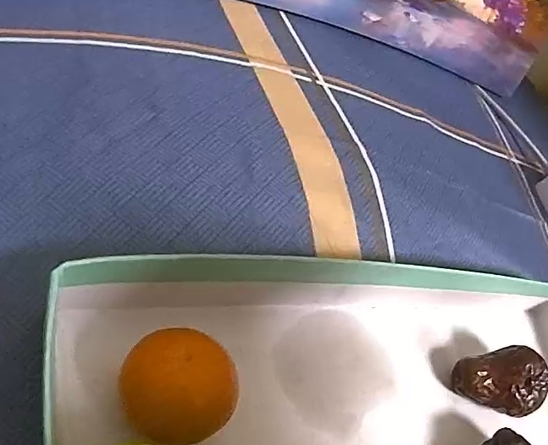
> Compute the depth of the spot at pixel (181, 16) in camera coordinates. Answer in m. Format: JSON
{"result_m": 0.278}
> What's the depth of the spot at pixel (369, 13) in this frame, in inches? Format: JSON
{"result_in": 14.0}
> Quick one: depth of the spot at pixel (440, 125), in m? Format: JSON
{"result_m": 0.348}
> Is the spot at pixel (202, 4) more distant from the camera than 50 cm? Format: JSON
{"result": false}
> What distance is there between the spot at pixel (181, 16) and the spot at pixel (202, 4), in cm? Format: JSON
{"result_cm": 2.7}
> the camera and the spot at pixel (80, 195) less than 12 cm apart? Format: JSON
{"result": false}
